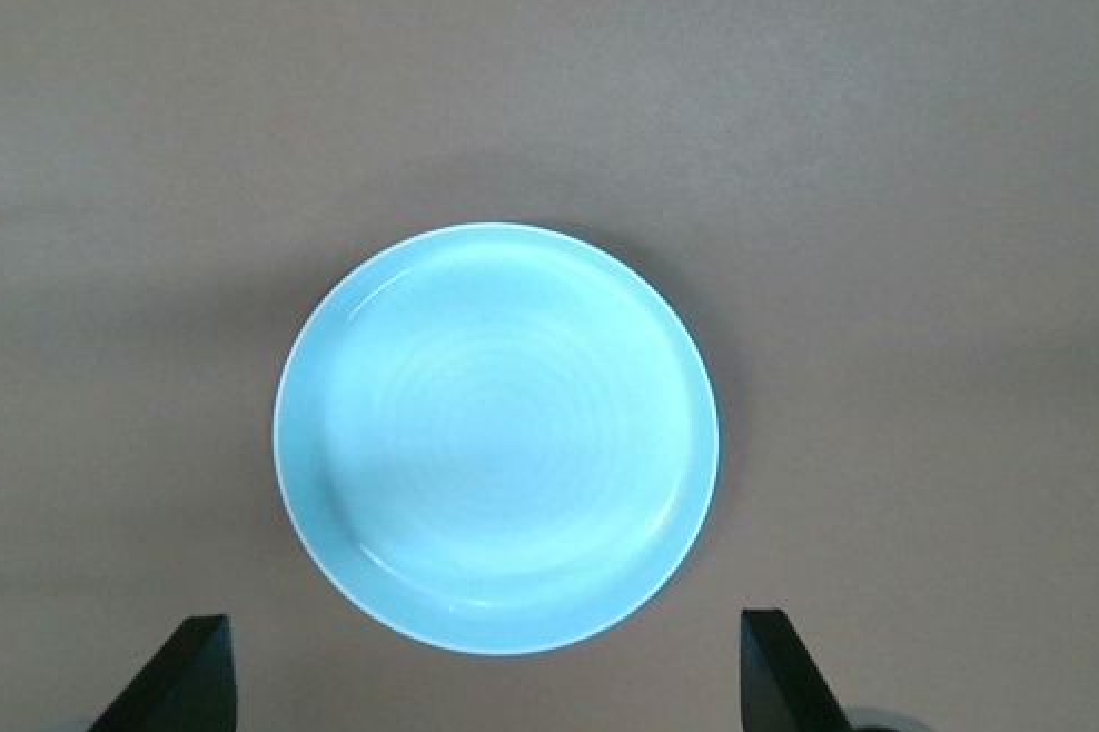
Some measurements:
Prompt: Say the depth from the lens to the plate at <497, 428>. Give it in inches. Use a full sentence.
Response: The range from the camera to the plate at <497, 428> is 15.0 in.

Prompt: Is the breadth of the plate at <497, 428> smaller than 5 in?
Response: nope

